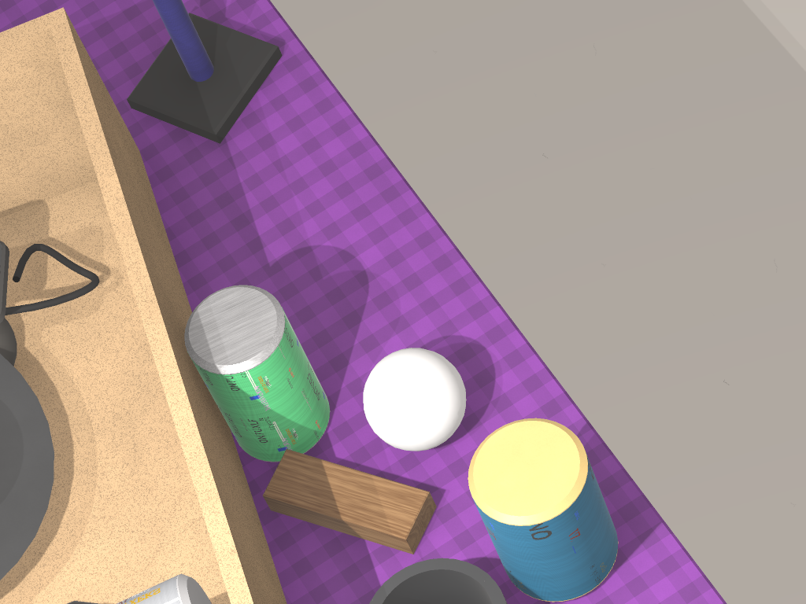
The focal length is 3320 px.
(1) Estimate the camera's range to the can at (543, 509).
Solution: 2.0 m from the camera.
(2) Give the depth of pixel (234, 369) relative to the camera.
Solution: It's 2.1 m away.
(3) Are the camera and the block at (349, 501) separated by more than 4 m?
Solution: No
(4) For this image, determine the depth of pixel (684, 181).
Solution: 3.0 m, roughly.
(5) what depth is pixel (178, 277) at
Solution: 2.3 m.
